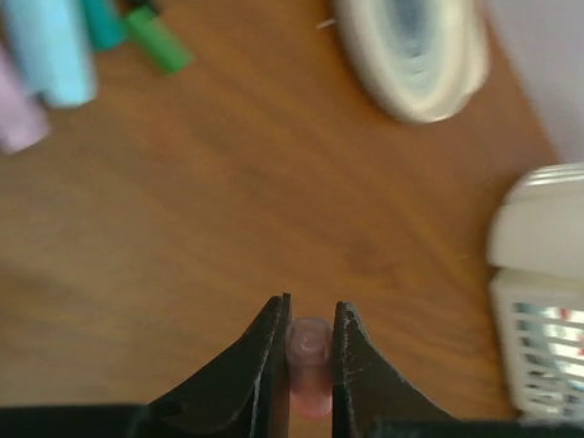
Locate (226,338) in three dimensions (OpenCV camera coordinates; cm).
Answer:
(-3.4, 6.4, 26.8)

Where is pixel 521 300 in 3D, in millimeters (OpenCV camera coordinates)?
(236, 84, 488)

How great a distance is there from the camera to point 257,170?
284mm

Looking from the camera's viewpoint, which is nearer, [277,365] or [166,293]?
[277,365]

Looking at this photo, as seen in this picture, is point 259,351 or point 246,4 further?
point 246,4

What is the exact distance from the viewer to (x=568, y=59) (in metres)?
0.56

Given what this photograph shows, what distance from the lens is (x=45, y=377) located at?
0.20 meters

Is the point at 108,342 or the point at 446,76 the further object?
the point at 446,76

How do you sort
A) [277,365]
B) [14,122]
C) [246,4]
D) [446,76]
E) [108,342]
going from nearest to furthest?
[277,365] < [14,122] < [108,342] < [246,4] < [446,76]

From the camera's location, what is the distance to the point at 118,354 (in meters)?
0.23

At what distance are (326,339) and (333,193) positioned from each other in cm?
21.9

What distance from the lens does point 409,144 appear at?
1.330 feet

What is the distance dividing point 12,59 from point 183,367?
15.2cm

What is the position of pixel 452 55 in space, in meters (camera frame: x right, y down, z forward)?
(0.141, -0.144, 0.425)

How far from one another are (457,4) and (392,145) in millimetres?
154

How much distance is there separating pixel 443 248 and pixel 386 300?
0.341 ft

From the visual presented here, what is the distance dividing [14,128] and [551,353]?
513mm

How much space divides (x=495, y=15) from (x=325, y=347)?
542mm

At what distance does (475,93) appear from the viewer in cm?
50.5

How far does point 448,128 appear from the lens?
1.508 feet

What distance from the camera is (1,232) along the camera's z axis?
19.3cm

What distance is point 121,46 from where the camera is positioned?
22.6cm

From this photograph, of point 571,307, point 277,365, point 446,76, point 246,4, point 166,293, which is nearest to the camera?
point 277,365
